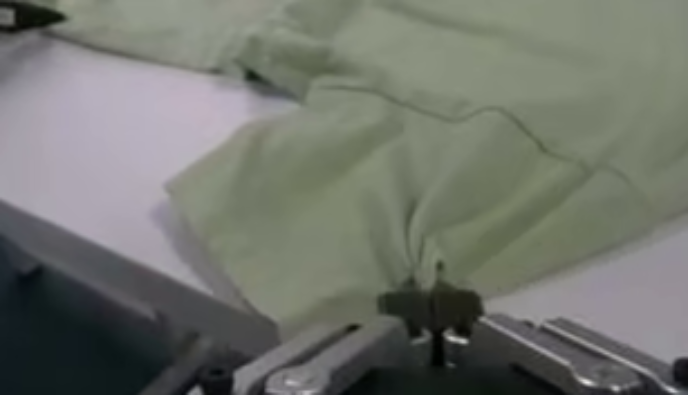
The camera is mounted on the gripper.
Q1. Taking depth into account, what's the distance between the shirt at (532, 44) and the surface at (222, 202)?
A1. 18.3 centimetres

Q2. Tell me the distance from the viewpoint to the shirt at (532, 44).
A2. 35.4 centimetres

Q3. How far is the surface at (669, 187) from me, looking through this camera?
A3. 25.3 centimetres

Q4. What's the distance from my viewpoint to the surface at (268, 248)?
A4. 25.4 centimetres

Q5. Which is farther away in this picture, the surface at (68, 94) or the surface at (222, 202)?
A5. The surface at (68, 94)

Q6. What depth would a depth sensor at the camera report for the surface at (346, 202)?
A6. 26.8 centimetres

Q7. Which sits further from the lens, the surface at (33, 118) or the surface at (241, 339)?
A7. The surface at (33, 118)

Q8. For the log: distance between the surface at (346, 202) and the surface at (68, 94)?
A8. 20.8 centimetres

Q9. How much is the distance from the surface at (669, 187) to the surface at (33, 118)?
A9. 31.2 centimetres

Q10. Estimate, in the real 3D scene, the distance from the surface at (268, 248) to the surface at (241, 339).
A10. 3.2 centimetres

